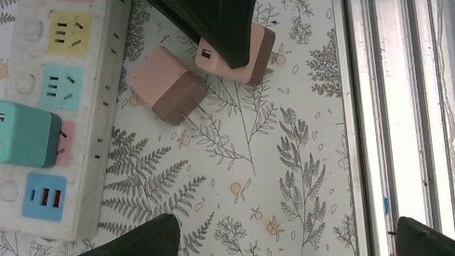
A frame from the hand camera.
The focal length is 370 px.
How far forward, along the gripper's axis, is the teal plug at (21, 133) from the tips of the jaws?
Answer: 0.09 meters.
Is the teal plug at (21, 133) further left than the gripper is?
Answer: Yep.
